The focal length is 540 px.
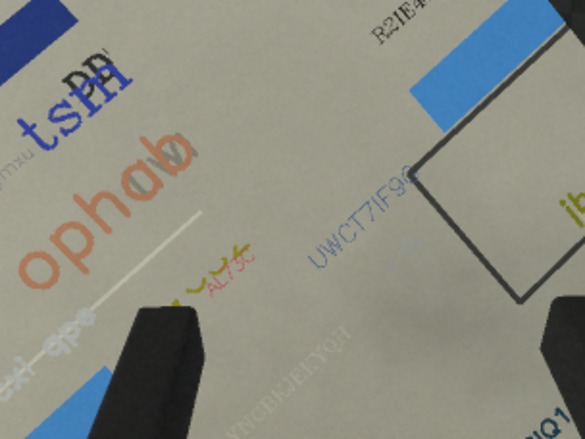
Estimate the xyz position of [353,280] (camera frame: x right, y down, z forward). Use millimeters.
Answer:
(18, 18, 160)

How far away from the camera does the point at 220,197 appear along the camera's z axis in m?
0.154

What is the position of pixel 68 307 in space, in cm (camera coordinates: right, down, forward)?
(-6.1, 2.4, 15.4)

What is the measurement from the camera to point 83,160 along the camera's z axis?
15.1 centimetres

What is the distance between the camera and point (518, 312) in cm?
16.5

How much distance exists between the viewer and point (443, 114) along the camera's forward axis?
0.158 m

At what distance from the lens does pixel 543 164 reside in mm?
162

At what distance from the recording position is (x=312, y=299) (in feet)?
0.523

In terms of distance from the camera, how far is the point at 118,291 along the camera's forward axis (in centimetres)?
15.5

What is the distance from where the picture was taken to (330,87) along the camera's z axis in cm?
15.4

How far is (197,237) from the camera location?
0.508 feet
